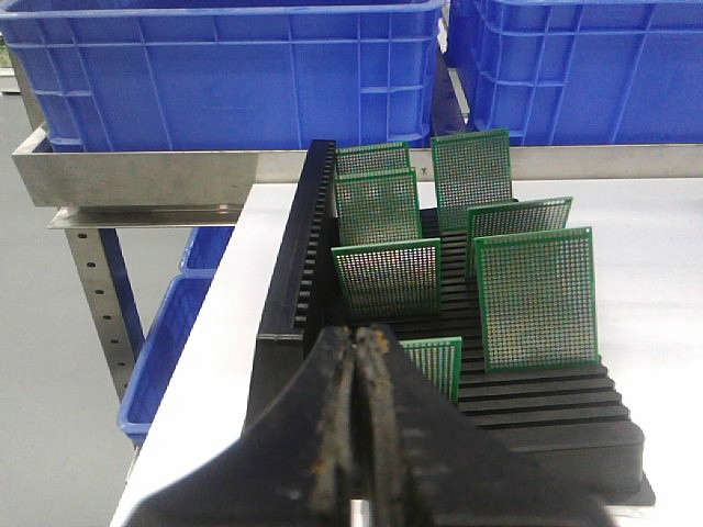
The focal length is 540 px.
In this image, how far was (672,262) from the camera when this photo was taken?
1.452 ft

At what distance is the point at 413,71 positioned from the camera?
0.53 metres

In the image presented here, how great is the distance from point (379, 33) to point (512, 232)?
25.9cm

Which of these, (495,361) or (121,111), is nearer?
(495,361)

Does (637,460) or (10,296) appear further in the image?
(10,296)

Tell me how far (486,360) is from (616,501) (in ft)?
0.29

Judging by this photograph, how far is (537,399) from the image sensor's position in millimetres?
280

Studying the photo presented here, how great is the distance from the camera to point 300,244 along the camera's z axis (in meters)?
0.30

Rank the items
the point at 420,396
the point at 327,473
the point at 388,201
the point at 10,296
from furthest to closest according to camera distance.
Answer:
1. the point at 10,296
2. the point at 388,201
3. the point at 420,396
4. the point at 327,473

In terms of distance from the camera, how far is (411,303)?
1.107 feet

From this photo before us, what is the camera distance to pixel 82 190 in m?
0.60

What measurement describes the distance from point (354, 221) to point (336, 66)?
0.20 metres

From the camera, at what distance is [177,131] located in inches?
22.45

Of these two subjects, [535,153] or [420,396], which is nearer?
[420,396]

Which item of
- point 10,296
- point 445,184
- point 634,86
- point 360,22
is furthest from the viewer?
point 10,296

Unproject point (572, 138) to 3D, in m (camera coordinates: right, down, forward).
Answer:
(0.234, -0.106, 0.575)

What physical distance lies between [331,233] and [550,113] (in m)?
0.32

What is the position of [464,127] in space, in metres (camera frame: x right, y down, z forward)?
(0.125, -0.125, 0.605)

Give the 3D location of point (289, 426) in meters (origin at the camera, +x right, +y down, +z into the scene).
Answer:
(-0.009, 0.028, 0.079)

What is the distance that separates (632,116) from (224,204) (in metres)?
0.45

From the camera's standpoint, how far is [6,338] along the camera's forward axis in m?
1.53

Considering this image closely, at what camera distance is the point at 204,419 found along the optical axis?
12.41 inches

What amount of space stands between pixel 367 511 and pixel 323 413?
0.04m
